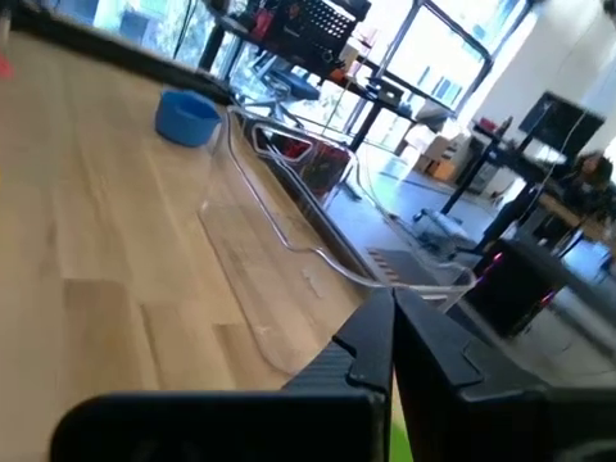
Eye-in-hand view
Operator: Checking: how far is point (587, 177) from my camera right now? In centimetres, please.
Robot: 220.7
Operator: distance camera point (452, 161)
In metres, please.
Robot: 4.247
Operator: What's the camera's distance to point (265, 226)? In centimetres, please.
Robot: 48.3
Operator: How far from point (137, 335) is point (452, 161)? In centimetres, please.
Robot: 436.2
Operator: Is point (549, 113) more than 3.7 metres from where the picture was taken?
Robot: No
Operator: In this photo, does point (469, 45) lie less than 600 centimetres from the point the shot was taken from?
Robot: Yes
